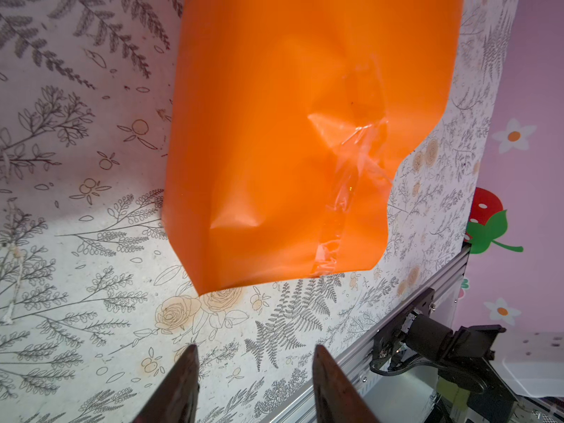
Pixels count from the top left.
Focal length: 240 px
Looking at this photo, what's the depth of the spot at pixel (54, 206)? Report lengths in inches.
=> 4.4 in
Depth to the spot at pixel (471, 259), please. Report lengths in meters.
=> 0.657 m
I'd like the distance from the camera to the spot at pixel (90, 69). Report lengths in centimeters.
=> 11.3 cm
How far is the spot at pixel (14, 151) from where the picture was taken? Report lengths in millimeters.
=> 100 mm
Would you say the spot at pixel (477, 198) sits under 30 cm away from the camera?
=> Nope
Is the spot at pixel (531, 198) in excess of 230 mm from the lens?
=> Yep
